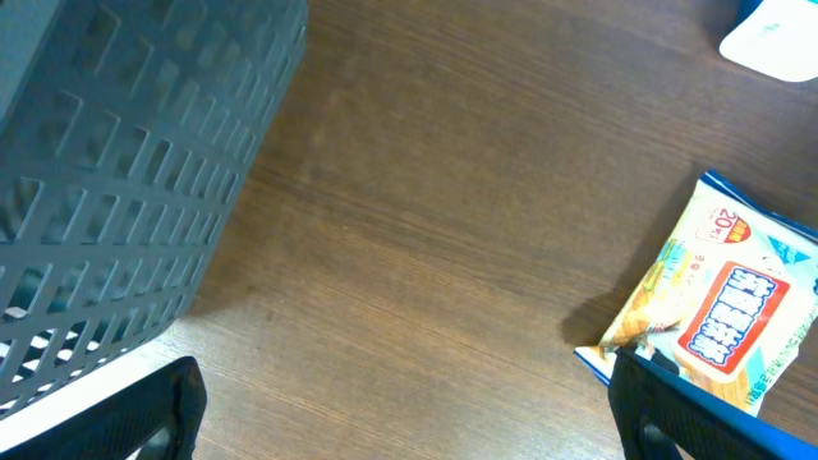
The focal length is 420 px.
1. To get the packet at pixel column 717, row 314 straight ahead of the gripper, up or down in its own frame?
Down.
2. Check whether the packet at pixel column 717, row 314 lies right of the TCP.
Yes.
